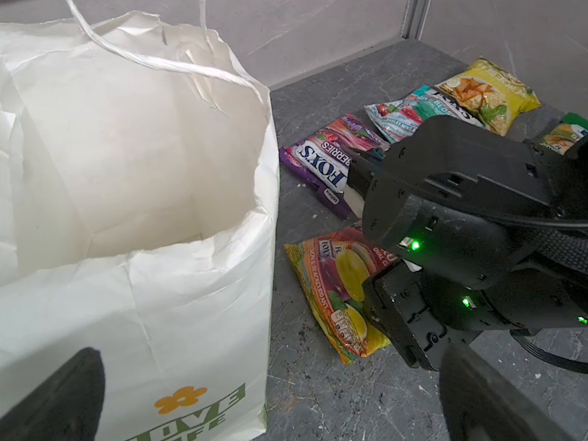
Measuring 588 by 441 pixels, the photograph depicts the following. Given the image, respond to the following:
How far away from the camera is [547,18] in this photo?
622 millimetres

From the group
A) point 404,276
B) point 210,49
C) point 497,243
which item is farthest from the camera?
point 404,276

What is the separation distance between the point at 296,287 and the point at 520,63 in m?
0.629

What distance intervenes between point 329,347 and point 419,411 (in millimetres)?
89

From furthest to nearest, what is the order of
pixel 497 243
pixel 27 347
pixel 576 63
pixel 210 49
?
pixel 576 63, pixel 210 49, pixel 497 243, pixel 27 347

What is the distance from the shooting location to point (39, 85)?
0.238 metres

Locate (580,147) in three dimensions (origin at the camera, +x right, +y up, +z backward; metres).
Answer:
(0.146, 0.036, -0.189)

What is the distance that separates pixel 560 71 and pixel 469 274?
67.1 centimetres

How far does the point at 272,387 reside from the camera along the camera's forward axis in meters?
0.347

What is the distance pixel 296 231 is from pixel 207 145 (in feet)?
0.636

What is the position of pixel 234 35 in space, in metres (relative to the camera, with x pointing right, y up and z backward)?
(-0.100, 0.288, -0.558)

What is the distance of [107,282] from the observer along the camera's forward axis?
0.382ft

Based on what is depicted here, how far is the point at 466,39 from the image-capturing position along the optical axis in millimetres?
745

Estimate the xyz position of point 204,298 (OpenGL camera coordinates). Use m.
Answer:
(-0.033, -0.026, -0.135)

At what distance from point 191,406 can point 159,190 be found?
8.64 inches

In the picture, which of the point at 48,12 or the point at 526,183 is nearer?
the point at 526,183

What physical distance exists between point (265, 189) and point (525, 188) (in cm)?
11.1

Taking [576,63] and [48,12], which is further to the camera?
[576,63]

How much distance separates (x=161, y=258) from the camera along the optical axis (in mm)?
122

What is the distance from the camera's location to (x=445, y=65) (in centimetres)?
70.6

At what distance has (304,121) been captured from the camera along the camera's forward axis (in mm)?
583

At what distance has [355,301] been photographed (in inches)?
13.98

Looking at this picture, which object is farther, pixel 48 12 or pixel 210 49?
pixel 48 12
